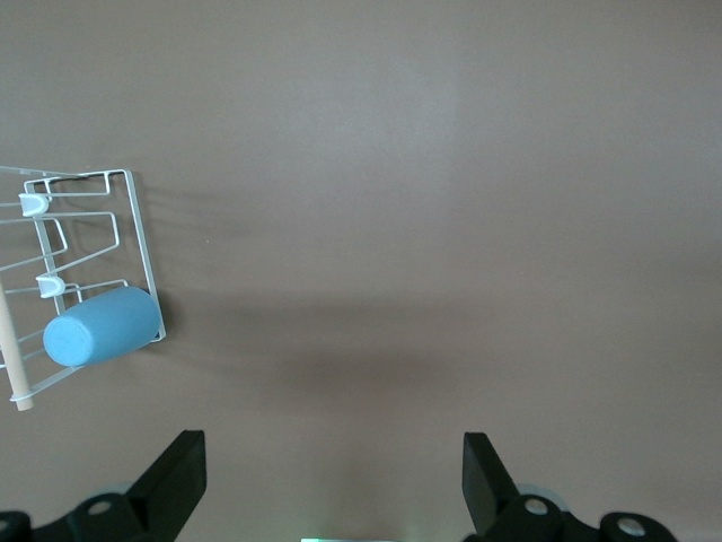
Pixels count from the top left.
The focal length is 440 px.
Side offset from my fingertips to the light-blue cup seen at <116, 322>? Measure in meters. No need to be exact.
left by 0.26
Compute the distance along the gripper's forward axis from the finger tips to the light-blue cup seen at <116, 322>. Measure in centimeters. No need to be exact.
31
